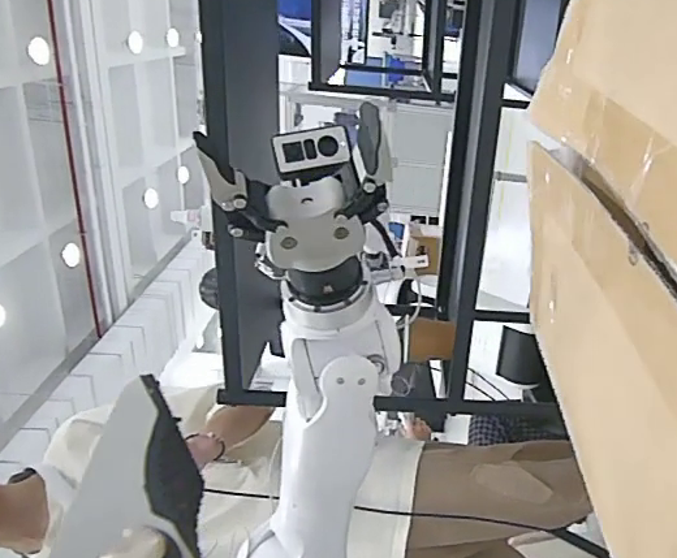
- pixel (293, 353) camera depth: 57.2 centimeters
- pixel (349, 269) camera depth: 52.1 centimeters
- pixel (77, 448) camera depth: 110.3 centimeters
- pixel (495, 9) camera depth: 75.1 centimeters
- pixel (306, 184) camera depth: 50.2 centimeters
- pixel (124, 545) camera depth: 8.4 centimeters
